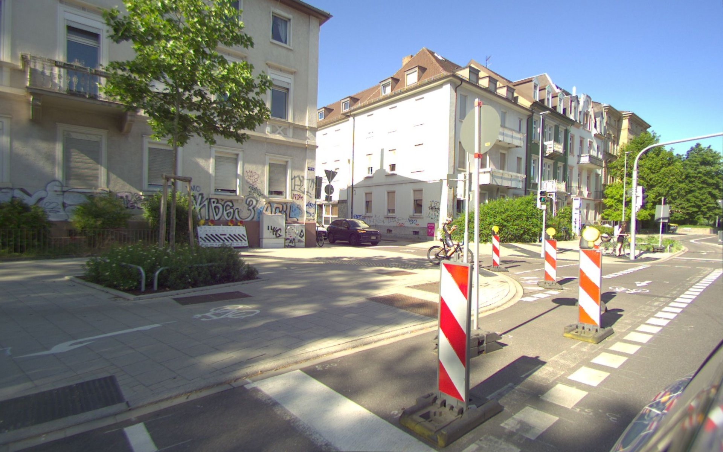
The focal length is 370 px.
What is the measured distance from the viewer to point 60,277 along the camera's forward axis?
311 inches

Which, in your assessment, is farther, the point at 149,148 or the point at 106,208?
the point at 149,148

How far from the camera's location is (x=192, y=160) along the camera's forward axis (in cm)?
1542

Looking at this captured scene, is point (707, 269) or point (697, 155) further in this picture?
point (697, 155)

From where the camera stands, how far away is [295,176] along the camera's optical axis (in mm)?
18643

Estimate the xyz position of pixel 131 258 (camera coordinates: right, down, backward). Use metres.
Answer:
(-4.47, 0.70, -7.42)

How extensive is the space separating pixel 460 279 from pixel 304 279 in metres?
4.12

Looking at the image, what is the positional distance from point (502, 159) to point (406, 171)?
845 centimetres

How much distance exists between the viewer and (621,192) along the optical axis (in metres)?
44.3

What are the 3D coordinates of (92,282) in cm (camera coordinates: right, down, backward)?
(-519, 116, -735)

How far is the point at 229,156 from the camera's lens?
54.6ft

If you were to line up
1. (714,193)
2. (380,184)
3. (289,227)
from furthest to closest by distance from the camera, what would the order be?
(714,193), (380,184), (289,227)

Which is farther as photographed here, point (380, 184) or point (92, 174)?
point (380, 184)

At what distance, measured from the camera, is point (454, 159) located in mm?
27272

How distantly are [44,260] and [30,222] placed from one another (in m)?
1.21

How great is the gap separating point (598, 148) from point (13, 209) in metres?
55.8

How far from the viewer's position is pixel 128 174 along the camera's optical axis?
14.0 m

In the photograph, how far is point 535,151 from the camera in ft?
117

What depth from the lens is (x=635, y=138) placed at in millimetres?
48363

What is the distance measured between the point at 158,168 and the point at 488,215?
65.1 ft

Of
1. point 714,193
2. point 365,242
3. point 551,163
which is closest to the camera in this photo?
point 365,242

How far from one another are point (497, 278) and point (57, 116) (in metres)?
14.9

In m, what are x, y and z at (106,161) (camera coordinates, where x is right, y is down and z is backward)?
(-9.02, -2.10, -13.47)
